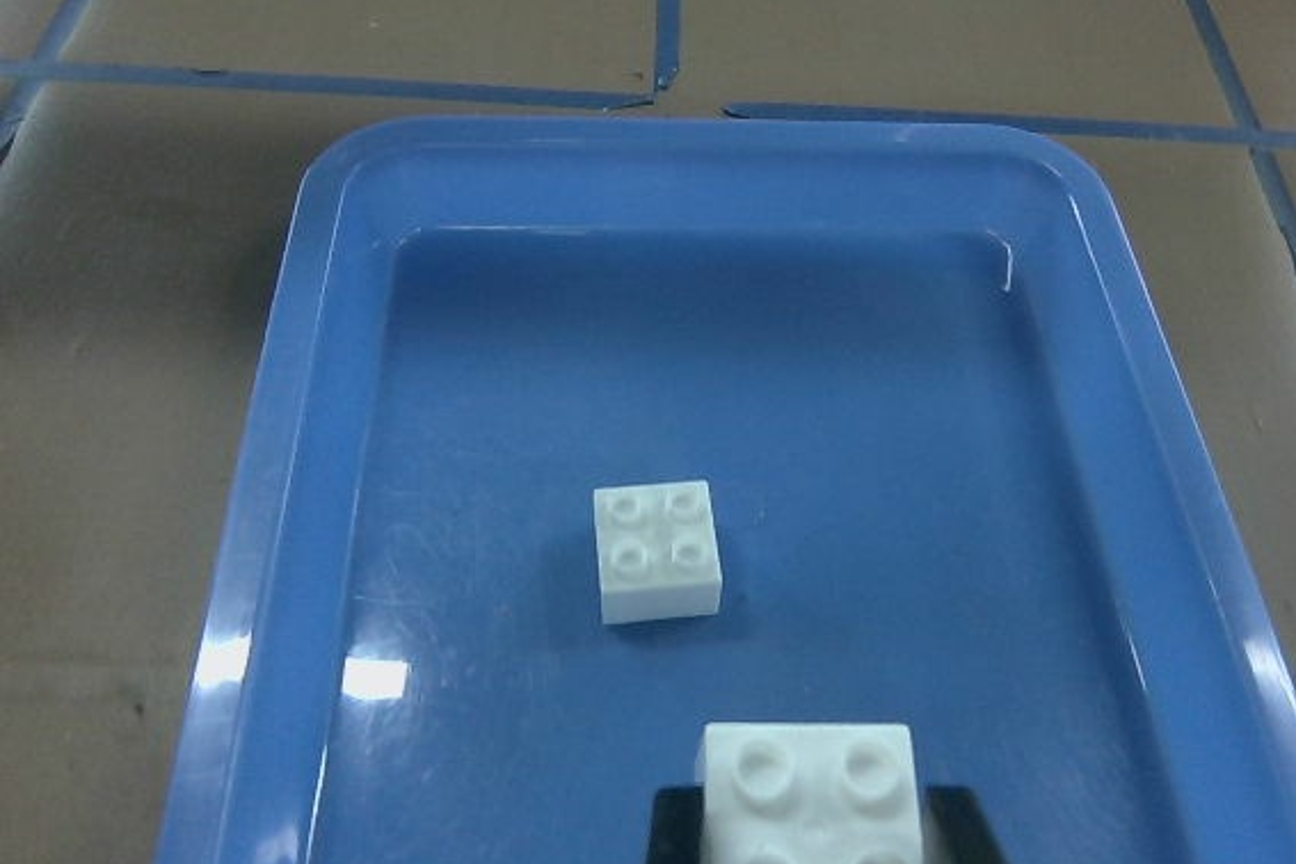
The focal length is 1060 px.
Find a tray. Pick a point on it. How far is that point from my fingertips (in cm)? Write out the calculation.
Where the fingertips would meet: at (814, 853), depth ~ 16.0 cm
Tray: at (876, 328), depth ~ 35.8 cm
Forward = object depth - fingertip depth = 35.8 - 16.0 = 19.8 cm
Right of the fingertips ~ 3.6 cm
Down from the fingertips ~ -10.6 cm
Distance = sqrt(forward**2 + right**2 + down**2) = sqrt(19.8**2 + 3.6**2 + (-10.6)**2) = 22.7 cm
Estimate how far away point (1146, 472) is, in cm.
30.4
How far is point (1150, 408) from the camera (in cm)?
30.7
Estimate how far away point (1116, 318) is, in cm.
32.6
